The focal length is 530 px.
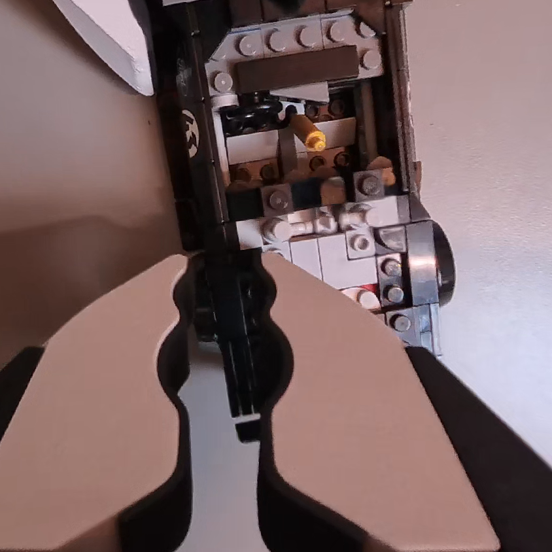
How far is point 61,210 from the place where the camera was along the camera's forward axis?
162 millimetres

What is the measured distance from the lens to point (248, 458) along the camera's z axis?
18.5 cm

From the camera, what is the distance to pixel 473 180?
0.602 feet

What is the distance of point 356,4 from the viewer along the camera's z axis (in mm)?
141

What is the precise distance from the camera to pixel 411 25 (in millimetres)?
172

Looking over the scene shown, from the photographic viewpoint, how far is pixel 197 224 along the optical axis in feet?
0.51

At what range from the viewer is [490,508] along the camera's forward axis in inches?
2.75

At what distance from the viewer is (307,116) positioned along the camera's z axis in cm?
15.9

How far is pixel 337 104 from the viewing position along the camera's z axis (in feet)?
0.53
